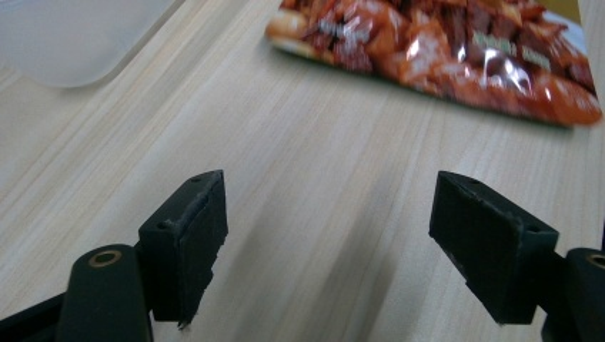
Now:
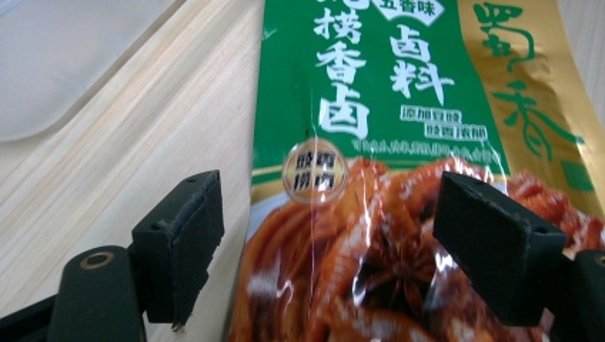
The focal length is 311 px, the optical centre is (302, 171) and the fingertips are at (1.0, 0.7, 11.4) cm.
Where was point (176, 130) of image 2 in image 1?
[210, 79]
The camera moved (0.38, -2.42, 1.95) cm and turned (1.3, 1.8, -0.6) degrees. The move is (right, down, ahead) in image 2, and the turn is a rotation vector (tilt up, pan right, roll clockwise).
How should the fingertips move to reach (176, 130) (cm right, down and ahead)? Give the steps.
Same point in image 1: (210, 79)
Lens distortion: small
With the camera's turn undone = (210, 79) rotated by (-1.3, -1.8, 0.6) degrees = (201, 85)
Disparity in y = 85 - 130 = -45 px
Pixels from centre = 85 - 171 = -86 px
Depth = (focal length * move down - pixels from centre * move ahead) / disparity = (311 * (-2.42) - (-86) * 1.95) / (-45) = (-752.62 - (-167.7)) / (-45) = -584.92 / (-45) = 13.0 cm
Right of the camera = (x - centre x) * depth / focal length = (176 - 302) * 13.0 / 311 = -5.3 cm
Down from the camera = (y - centre y) * depth / focal length = (130 - 171) * 13.0 / 311 = -1.7 cm
Offset = (right, down, depth) - fingertips = (-5.3, -1.7, 13.0) - (1.0, 0.7, 11.4) = (-6.3, -2.4, 1.6) cm
Between the fingers? no
